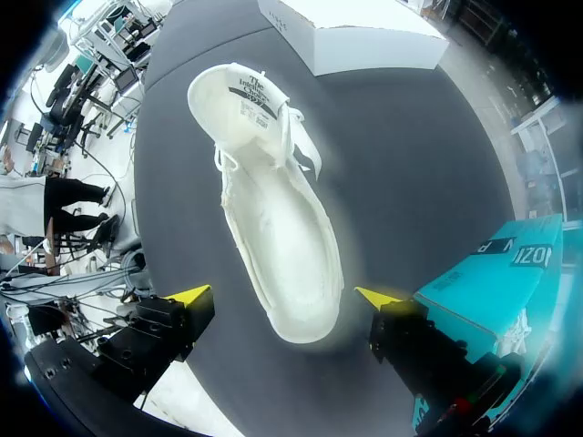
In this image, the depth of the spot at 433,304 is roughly 15.1 cm.
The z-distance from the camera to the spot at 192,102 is 8.6 cm.
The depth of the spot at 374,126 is 22.6 cm.
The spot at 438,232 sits 20.2 cm from the camera.
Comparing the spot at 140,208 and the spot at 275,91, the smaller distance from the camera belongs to the spot at 275,91.
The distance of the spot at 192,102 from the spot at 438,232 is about 30.0 cm.
